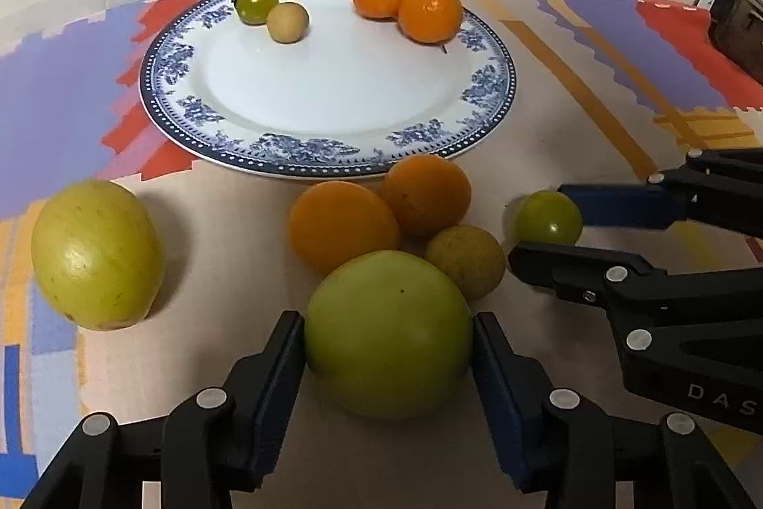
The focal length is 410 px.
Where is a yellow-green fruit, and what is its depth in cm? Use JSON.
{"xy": [98, 250], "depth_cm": 9.7}
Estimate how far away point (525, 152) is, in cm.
20.0
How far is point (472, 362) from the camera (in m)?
0.108
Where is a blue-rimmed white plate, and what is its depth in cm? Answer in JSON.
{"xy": [349, 100], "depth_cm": 20.3}
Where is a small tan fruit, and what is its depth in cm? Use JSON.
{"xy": [286, 22], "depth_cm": 22.0}
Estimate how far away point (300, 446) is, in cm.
11.1
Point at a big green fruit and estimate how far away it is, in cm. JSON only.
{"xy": [390, 329], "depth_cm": 9.5}
